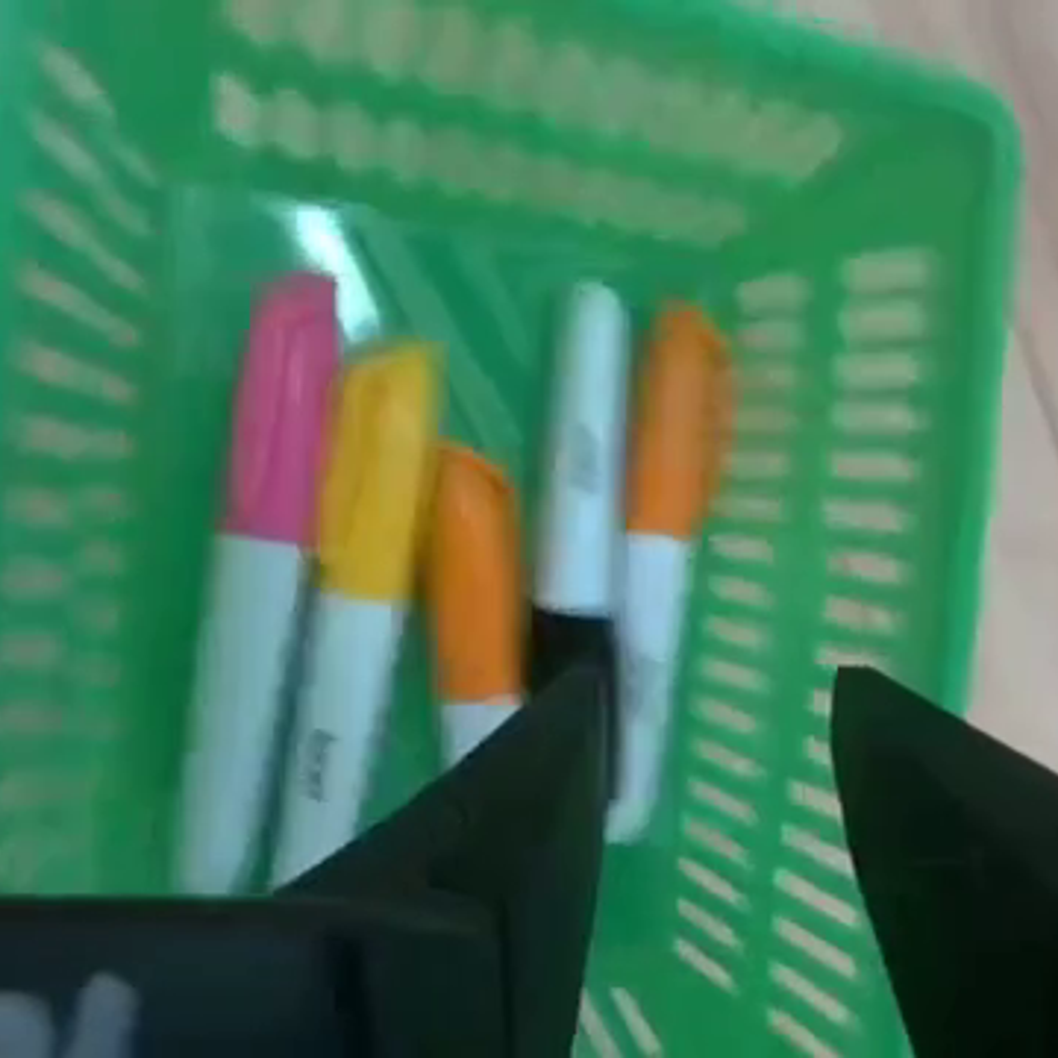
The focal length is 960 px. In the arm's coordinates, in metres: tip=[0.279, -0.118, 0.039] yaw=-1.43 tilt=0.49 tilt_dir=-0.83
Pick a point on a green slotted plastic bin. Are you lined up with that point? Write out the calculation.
Green slotted plastic bin: at (465, 151)
Going straight down, the gripper lands at: (589, 629)
Error right in the image ≈ -0.021 m
Error up in the image ≈ 0.068 m
Image right, in the arm's axes = (cos(yaw), sin(yaw)) = (cos(-1.43), sin(-1.43)) = (0.140, -0.990)
Image up, in the arm's axes = (-sin(yaw), cos(yaw)) = (0.990, 0.140)
Move = error right * image right + error up * image up = -0.021 * (0.140, -0.990) + 0.068 * (0.990, 0.140) = (0.064, 0.030) m
Target = tip + move = (0.279, -0.118) + (0.064, 0.030) = (0.343, -0.088) m
Length of the move = sqrt(0.064^2 + 0.030^2) = 0.071 m
Lined up (within 0.02 m)? 0.071 >= 0.02, so no
